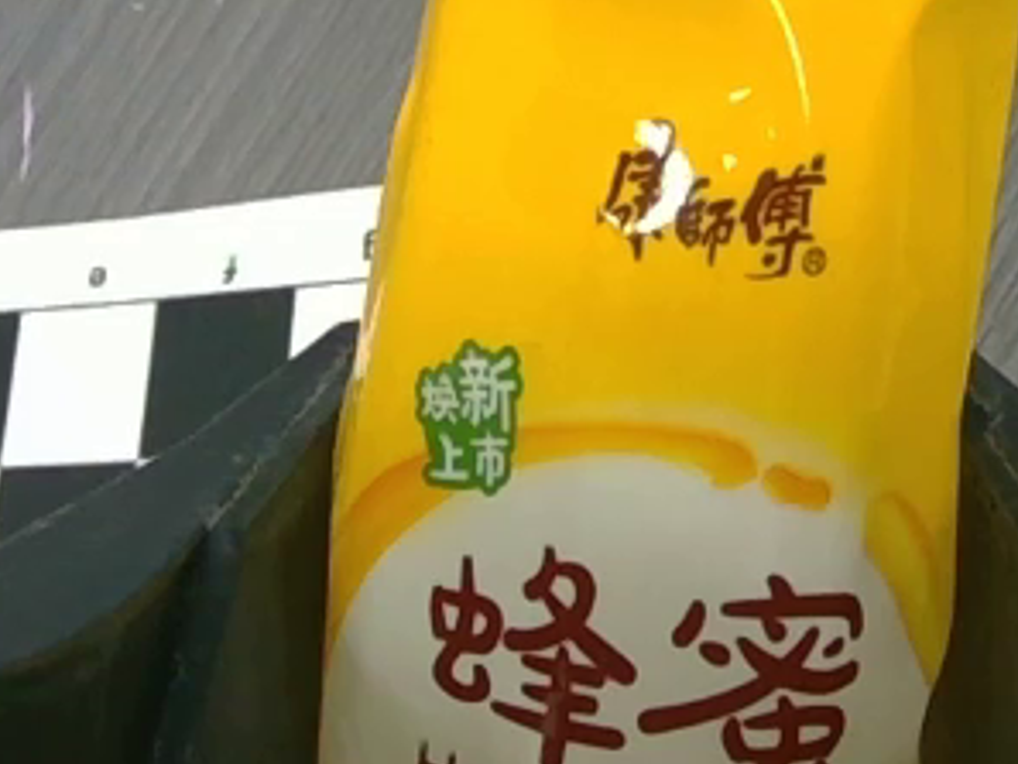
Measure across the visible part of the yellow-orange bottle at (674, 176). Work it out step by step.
True size ≈ 4.0 cm
Opposite edges: (395, 144), (995, 214)
Size in pixels = √((995 − 395)² + (214 − 144)²) = 604 px
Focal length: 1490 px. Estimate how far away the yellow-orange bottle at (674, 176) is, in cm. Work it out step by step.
Depth = focal length × true size ÷ size in pixels = 1490 × 4.0 ÷ 604 = 9.9 cm
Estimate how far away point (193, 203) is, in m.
0.346
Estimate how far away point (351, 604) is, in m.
0.100
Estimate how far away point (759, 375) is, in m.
0.090
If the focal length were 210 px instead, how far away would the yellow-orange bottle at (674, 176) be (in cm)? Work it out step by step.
Depth = focal length × true size ÷ size in pixels = 210 × 4.0 ÷ 604 = 1.4 cm
